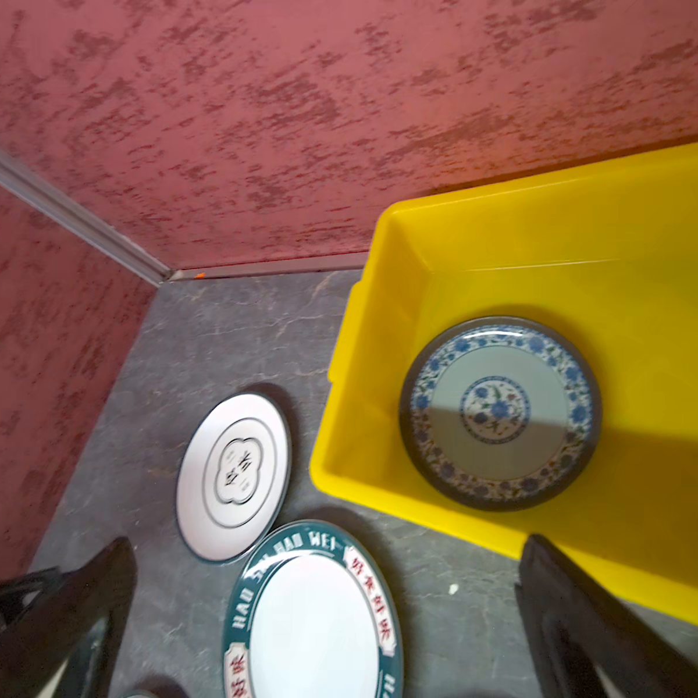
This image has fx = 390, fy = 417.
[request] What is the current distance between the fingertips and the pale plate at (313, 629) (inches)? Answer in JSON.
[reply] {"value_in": 12.1}
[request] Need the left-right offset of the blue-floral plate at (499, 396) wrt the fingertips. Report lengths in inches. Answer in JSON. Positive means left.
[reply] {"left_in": -5.7}
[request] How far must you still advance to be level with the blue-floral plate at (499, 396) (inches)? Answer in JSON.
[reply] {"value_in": 8.2}
